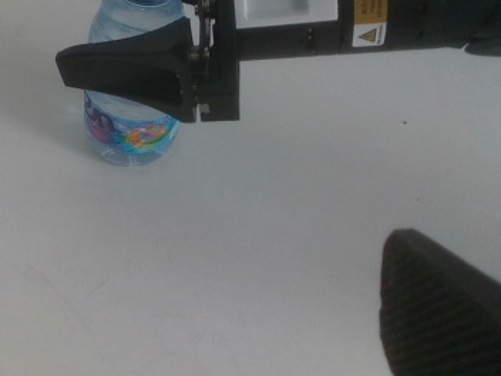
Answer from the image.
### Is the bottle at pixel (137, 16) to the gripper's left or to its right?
left

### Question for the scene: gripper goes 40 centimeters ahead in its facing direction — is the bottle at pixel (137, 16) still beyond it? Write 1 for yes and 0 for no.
0

